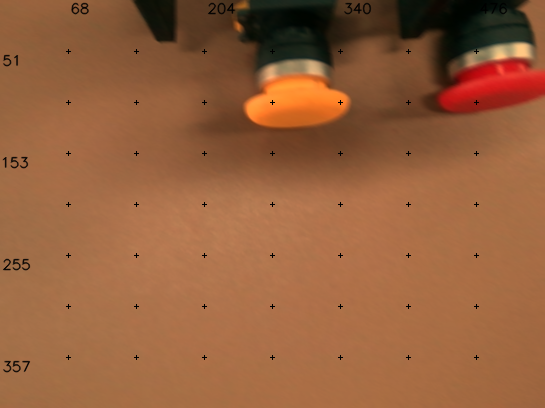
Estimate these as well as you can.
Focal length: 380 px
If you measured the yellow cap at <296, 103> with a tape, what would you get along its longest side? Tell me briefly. That's around 3.8 cm.
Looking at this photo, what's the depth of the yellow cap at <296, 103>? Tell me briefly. Somewhere near 14.1 cm.
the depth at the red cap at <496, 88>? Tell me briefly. Around 13.9 cm.
